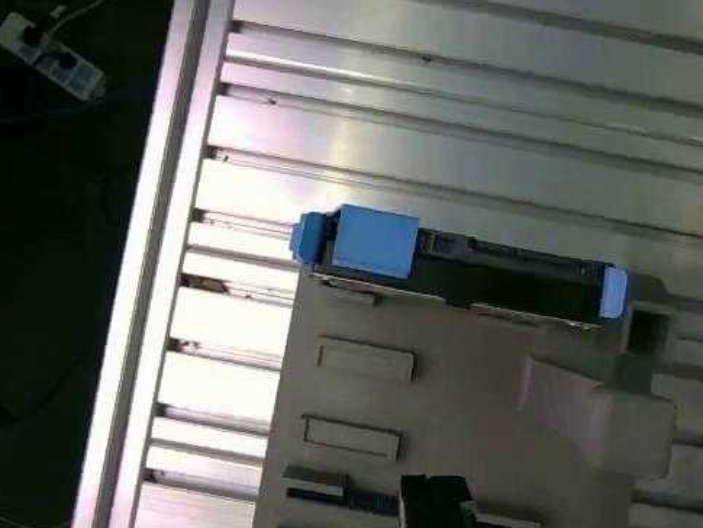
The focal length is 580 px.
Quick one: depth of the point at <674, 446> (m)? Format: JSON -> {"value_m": 0.325}
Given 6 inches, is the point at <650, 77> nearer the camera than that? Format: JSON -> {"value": false}
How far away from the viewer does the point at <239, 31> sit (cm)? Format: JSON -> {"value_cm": 36.2}
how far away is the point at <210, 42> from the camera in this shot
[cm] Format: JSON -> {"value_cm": 35.7}
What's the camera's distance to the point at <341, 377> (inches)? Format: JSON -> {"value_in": 13.0}
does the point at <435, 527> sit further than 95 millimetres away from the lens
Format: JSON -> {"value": true}
